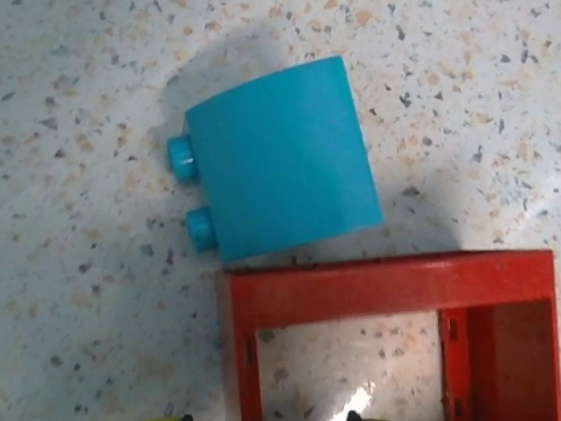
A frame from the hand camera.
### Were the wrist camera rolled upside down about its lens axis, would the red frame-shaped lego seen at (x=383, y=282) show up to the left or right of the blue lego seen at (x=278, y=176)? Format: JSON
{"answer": "left"}

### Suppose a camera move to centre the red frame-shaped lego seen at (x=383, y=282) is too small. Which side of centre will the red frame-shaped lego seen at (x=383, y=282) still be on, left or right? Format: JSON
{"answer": "right"}

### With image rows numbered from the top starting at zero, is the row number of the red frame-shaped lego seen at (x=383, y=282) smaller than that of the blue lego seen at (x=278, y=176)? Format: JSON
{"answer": "no"}

